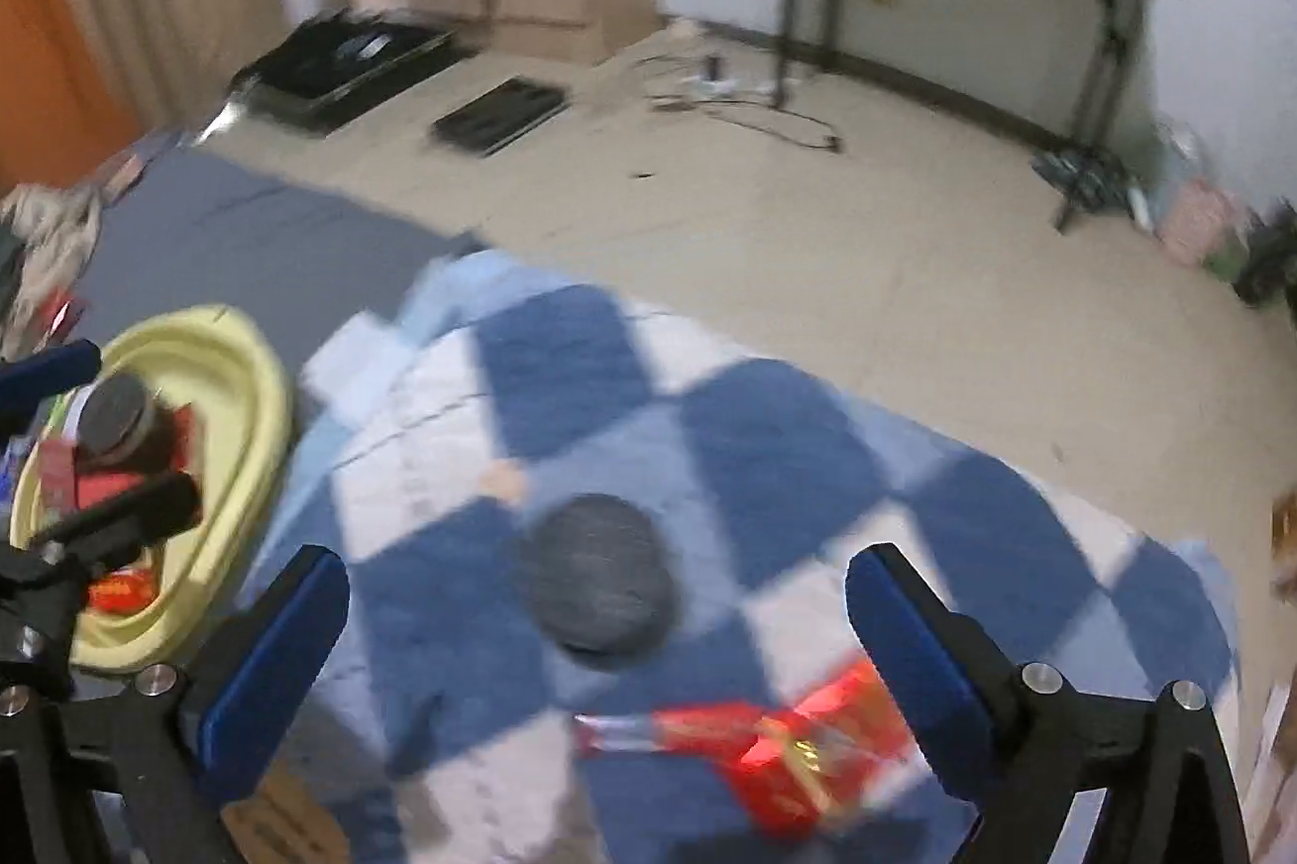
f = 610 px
Is it false that the yellow basin located at (204, 356) sits right of the photo's centre?
Answer:
Yes.
If the yellow basin located at (204, 356) gets towed away from the middle of the image, which side goes first, left or right?
Answer:
Left.
